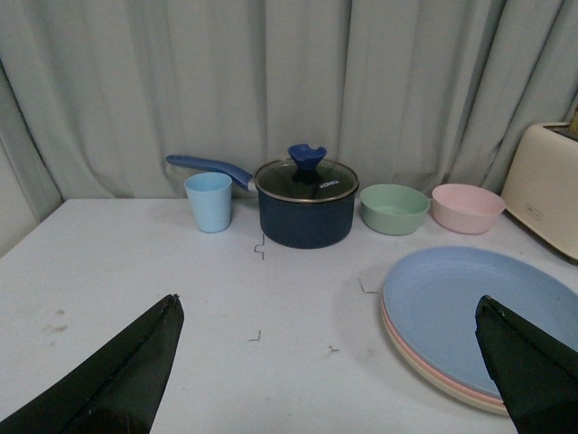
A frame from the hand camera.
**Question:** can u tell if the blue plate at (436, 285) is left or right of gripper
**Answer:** right

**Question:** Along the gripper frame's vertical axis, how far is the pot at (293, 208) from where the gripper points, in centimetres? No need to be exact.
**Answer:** down by 18

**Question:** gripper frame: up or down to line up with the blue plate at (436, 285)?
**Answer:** down

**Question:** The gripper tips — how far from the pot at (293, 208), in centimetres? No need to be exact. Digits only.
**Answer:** 43

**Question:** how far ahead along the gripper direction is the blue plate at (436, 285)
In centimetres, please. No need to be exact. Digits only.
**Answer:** 29

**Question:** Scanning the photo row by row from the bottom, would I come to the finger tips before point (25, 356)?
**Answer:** no

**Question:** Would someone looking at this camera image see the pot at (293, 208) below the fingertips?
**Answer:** no

